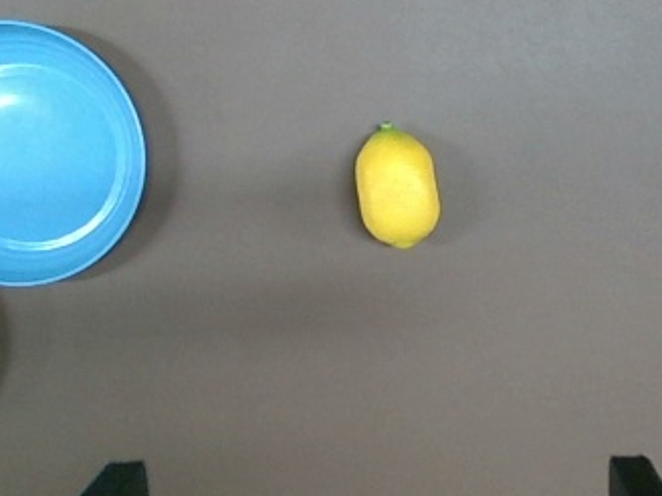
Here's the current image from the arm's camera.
> Which side should I shove the blue plate at pixel (x=9, y=146) from, right or left, so it slides out of the frame across the more distant side edge?
Left.
> Imagine wiping the image blank with a sideways stroke beginning at the left border. Does the blue plate at pixel (x=9, y=146) vanish ahead of the centre point?
Yes.
> Which would be easier to squeeze onto a nearly full shelf, the lemon or the blue plate at pixel (x=9, y=146)?
The lemon.
